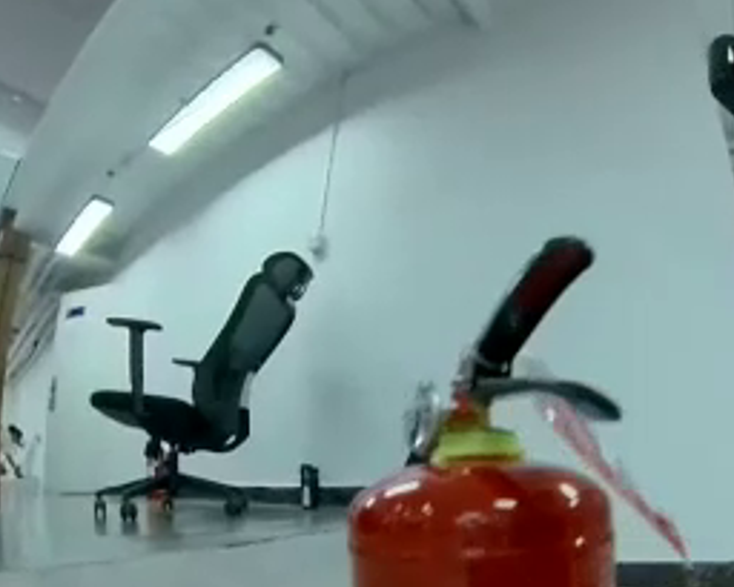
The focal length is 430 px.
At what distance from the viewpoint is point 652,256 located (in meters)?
1.280

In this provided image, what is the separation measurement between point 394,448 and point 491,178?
118.9cm

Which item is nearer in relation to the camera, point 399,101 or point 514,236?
point 514,236

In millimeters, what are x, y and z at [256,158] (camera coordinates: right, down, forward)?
(-783, -934, 3344)

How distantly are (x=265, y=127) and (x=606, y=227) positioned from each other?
8.921 feet

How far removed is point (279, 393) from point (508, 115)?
1.703 meters

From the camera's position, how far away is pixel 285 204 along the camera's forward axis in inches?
112.32

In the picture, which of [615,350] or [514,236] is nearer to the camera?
[615,350]

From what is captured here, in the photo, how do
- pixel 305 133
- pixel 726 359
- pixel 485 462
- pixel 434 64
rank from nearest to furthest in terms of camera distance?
pixel 485 462 < pixel 726 359 < pixel 434 64 < pixel 305 133

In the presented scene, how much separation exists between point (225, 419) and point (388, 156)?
1453mm

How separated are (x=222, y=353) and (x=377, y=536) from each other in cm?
174.5

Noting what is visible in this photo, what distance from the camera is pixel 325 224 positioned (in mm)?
2502

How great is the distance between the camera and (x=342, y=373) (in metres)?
2.053

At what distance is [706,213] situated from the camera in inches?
47.51

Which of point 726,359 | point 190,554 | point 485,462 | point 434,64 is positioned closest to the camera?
point 485,462

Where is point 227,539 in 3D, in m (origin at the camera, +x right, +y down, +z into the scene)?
(-0.320, 0.469, 0.851)

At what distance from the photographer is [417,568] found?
13.4 cm

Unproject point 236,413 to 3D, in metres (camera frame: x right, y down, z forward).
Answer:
(-0.541, 0.451, 1.825)

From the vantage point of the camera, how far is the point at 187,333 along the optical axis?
319.9 cm

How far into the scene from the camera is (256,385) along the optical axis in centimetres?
248.2

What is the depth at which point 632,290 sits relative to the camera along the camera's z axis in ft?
4.212

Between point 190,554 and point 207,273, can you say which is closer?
point 190,554

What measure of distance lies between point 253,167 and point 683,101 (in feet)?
8.820
